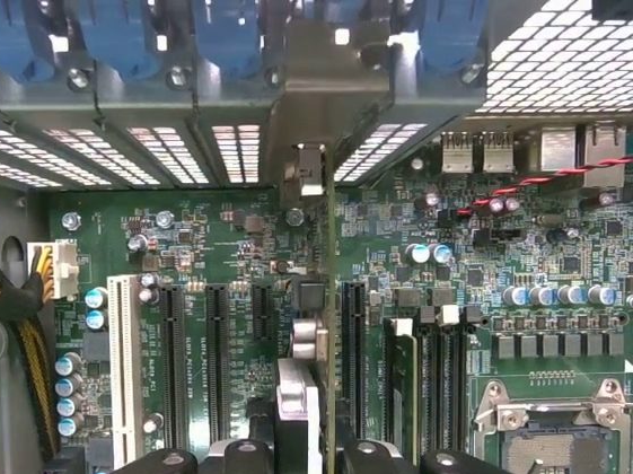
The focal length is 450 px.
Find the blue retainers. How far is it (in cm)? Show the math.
Location: (228, 38)
Edges: (195, 41), (261, 36)
Apparent span = √((261 - 195)² + (41 - 36)²) = 66 px
True span ≈ 1.2 cm
Distance = focal length · true span / apparent span = 450 · 1.2 / 66 = 8.2 cm
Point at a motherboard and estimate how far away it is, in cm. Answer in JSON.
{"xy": [474, 259], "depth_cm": 20.5}
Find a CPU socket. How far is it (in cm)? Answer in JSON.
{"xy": [554, 440], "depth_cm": 20.7}
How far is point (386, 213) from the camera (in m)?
0.203
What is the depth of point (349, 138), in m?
0.125
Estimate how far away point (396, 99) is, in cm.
9.4
